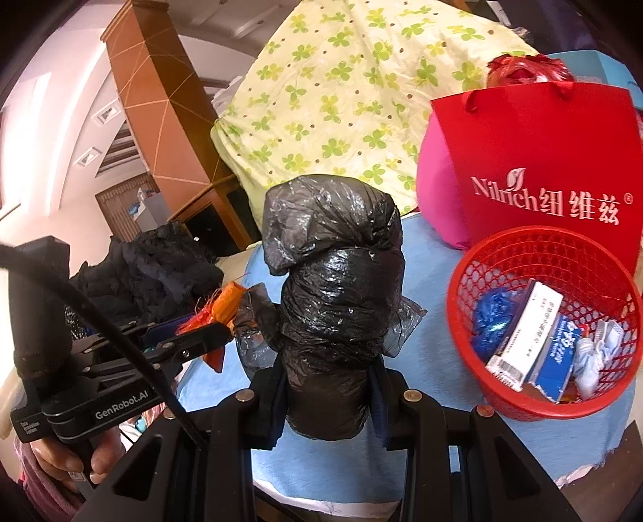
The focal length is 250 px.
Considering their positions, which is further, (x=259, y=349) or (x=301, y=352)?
(x=259, y=349)

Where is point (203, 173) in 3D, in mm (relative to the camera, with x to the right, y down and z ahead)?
(-599, -542, 1024)

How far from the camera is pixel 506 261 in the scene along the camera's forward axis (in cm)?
25.6

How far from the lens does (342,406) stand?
0.087 meters

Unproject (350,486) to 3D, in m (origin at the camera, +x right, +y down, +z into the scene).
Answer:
(0.030, 0.243, 0.220)

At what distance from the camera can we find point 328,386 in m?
0.086

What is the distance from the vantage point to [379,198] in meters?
0.087

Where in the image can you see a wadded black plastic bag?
[337,289]

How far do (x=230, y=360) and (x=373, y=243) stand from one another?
562 mm

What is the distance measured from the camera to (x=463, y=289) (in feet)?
0.777

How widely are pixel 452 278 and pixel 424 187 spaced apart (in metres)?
0.427

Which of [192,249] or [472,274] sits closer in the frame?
[472,274]

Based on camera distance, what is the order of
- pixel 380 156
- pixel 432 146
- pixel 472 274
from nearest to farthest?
1. pixel 472 274
2. pixel 432 146
3. pixel 380 156

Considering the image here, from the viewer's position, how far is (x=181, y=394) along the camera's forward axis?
0.514 metres

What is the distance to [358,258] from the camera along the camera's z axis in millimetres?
83

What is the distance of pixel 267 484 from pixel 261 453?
0.193ft

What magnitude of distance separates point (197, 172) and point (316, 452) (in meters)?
1.252

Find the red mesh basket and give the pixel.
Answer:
(502,257)

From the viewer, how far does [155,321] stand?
0.693 metres
